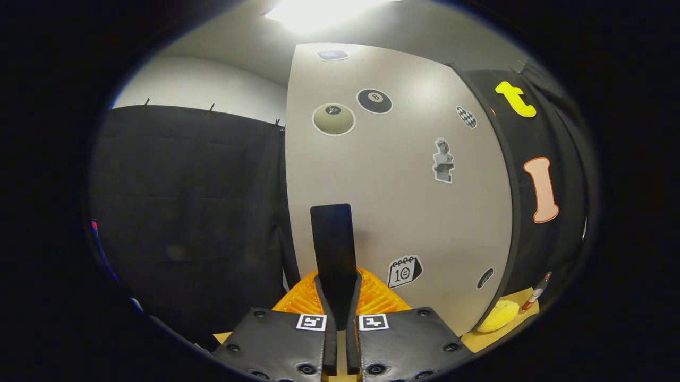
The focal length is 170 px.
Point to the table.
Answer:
[481,339]

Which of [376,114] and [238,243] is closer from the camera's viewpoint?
[376,114]

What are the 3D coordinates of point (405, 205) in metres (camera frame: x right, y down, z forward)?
(0.067, 0.009, 0.182)

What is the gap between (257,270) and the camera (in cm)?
92.4

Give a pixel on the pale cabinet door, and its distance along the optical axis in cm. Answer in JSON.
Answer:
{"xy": [414, 201], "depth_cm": 18.4}

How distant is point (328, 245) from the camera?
13.3 centimetres

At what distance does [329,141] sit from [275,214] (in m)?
1.076

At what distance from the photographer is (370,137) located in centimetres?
18.6

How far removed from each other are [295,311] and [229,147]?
1262mm

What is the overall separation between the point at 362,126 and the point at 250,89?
208.5 centimetres

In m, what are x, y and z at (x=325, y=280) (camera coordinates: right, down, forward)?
(-0.015, 0.077, 0.127)

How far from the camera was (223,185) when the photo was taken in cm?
90.9

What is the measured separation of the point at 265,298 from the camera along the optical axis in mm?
882

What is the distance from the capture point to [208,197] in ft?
2.631

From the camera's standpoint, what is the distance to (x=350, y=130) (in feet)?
0.603

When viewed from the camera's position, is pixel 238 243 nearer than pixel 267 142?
Yes

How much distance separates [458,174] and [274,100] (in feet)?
7.248

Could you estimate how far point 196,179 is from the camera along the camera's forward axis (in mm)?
735

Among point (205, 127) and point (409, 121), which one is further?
point (205, 127)

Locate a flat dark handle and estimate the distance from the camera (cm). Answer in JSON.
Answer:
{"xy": [333, 249], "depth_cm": 13.2}
